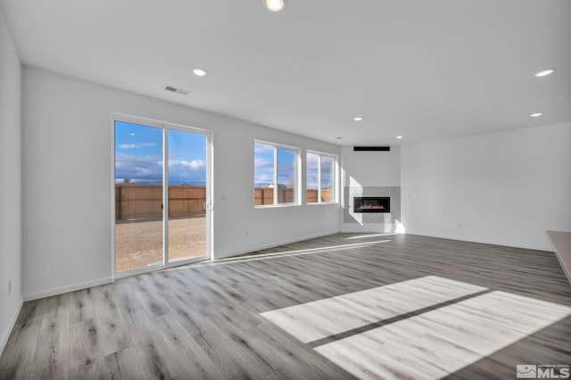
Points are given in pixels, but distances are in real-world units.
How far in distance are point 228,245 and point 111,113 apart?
2.87 metres

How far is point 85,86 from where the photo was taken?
10.4 feet

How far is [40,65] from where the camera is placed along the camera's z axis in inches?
109

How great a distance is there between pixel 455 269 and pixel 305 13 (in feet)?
14.1

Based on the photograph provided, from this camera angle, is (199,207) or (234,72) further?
(199,207)

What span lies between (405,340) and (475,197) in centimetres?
566

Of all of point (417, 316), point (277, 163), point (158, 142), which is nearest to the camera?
point (417, 316)

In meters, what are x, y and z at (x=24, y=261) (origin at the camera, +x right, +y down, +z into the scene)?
(-2.97, 0.82, 2.73)

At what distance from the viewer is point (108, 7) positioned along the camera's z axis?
73.8 inches

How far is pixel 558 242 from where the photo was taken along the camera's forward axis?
10.7ft

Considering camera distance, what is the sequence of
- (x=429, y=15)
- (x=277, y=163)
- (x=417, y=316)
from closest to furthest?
(x=429, y=15) < (x=417, y=316) < (x=277, y=163)

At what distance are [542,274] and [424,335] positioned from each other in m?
3.19

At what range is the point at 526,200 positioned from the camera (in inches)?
213

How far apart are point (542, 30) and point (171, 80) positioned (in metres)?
3.87

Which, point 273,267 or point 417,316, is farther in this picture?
point 273,267

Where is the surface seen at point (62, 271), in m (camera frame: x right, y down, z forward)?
(-2.76, 1.01, 2.98)

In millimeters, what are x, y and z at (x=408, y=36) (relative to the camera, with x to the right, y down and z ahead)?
(1111, -1394, 2178)

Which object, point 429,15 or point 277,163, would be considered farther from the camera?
point 277,163

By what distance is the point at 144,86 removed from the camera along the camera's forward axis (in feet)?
10.8

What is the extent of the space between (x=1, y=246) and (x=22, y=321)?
2.96 feet

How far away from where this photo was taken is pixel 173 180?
406cm

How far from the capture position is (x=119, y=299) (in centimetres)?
284

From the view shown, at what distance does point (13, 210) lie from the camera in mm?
2393
